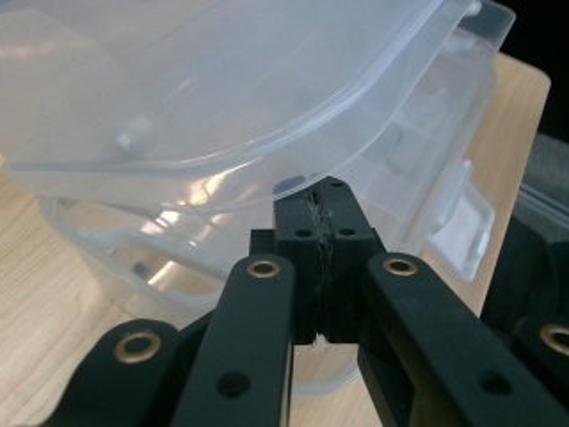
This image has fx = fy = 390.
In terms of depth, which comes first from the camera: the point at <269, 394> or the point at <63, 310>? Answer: the point at <269, 394>
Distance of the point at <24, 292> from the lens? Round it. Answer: 0.26 m
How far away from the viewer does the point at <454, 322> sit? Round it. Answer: 0.06 m
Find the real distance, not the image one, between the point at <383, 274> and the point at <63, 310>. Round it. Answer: 0.26 m
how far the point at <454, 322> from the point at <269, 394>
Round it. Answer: 0.03 m
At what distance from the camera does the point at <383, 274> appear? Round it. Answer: 0.07 m
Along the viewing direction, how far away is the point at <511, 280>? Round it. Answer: 0.36 m
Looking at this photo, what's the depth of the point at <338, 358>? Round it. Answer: 0.27 m
